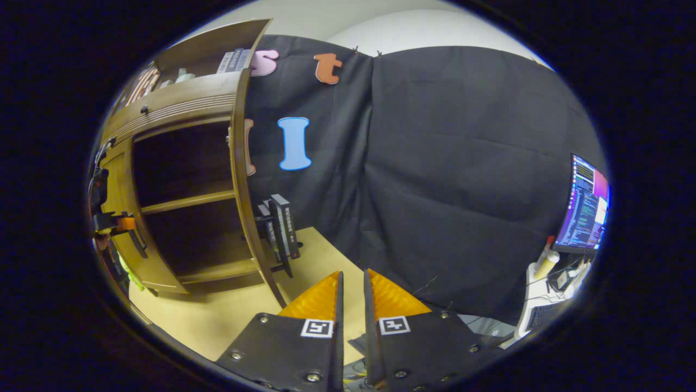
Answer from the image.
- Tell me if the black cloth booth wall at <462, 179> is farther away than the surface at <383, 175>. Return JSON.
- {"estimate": false}
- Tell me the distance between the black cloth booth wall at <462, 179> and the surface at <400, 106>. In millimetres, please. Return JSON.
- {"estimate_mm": 510}
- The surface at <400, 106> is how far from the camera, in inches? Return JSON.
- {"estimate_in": 29.4}
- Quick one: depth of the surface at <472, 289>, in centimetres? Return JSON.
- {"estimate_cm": 60.1}
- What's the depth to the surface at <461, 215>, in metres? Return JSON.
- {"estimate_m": 0.630}
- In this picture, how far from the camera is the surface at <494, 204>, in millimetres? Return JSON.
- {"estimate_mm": 507}
